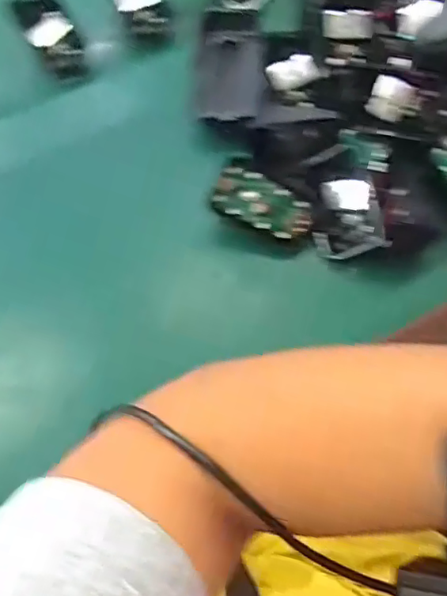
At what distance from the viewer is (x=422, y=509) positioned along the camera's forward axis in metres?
0.16

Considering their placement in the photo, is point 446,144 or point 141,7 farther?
point 141,7

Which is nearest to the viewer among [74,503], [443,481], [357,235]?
[443,481]

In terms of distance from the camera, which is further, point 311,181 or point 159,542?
point 311,181

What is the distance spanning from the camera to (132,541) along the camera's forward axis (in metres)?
0.17

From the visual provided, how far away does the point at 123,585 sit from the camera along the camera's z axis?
0.16 meters

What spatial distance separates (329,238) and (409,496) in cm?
24.1

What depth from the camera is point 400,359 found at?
18.6cm

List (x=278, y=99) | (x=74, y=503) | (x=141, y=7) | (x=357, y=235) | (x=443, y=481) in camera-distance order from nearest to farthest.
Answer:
1. (x=443, y=481)
2. (x=74, y=503)
3. (x=357, y=235)
4. (x=278, y=99)
5. (x=141, y=7)

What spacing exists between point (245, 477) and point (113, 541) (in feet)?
0.15

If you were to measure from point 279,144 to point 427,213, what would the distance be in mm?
113

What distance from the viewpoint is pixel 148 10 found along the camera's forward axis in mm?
482

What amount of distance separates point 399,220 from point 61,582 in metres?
0.29

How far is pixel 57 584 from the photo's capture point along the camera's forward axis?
0.16 meters

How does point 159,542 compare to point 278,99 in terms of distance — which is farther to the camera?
point 278,99

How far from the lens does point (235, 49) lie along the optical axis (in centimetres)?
43.4

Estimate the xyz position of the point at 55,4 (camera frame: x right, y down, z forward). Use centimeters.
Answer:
(-14.1, -24.7, 46.4)

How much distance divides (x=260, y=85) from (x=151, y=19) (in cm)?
13.9

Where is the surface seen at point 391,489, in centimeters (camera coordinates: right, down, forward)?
(5.1, 5.8, 16.6)

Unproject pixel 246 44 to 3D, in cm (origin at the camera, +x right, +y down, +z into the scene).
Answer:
(1.8, -20.0, 43.0)

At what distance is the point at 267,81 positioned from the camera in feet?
1.39

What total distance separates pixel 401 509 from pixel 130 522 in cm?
8.3

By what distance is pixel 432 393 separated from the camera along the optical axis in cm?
17.2
